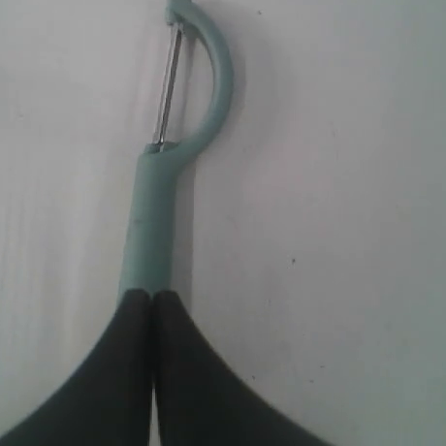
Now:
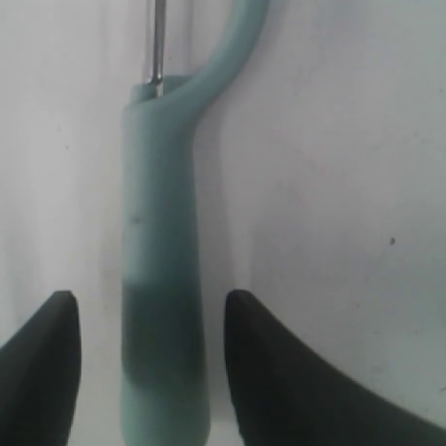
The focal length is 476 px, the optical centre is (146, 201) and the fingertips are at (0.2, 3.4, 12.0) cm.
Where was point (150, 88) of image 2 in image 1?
[156, 147]
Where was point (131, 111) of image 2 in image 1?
[144, 157]
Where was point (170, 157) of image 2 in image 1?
[163, 188]
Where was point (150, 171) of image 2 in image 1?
[151, 194]
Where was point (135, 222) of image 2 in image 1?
[138, 223]
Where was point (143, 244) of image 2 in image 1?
[139, 237]
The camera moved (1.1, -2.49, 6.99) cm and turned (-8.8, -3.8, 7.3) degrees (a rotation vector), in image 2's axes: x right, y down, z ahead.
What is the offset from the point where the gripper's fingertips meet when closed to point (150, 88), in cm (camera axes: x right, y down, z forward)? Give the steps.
In image 1: (156, 147)
Lens distortion: small
Corrected for the turn = (156, 147) rotated by (8.8, 3.8, -7.3) degrees = (176, 68)
Shift in x = 176 - 150 = 26 px
Pixels from centre = 176 - 146 = 30 px
Depth = (focal length * move right - pixels from centre * move ahead) / shift = (476 * 1.1 - 30 * 6.99) / 26 = (523.6 - 209.7) / 26 = 313.9 / 26 = 12.1 cm
Right of the camera = (x - centre x) * depth / focal length = (150 - 146) * 12.1 / 476 = 0.1 cm
Down from the camera = (y - centre y) * depth / focal length = (88 - 201) * 12.1 / 476 = -2.9 cm
From the fingertips = (right, down, depth) - fingertips = (0.1, -2.9, 12.1) - (0.2, 3.4, 12.0) = (-0.1, -6.3, 0.1) cm
If I closed now, would that point be between the fingertips? no
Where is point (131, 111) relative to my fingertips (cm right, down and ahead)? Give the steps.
In image 1: (144, 157)
Lens distortion: small
Corrected for the turn = (144, 157) rotated by (8.8, 3.8, -7.3) degrees = (165, 80)
Shift in x = 165 - 131 = 34 px
Pixels from centre = 165 - 146 = 19 px
Depth = (focal length * move right - pixels from centre * move ahead) / shift = (476 * 1.1 - 19 * 6.99) / 34 = (523.6 - 132.81) / 34 = 390.79 / 34 = 11.5 cm
Right of the camera = (x - centre x) * depth / focal length = (131 - 146) * 11.5 / 476 = -0.4 cm
Down from the camera = (y - centre y) * depth / focal length = (111 - 201) * 11.5 / 476 = -2.2 cm
From the fingertips = (right, down, depth) - fingertips = (-0.4, -2.2, 11.5) - (0.2, 3.4, 12.0) = (-0.6, -5.6, -0.5) cm
If I closed now, would that point be between the fingertips? no
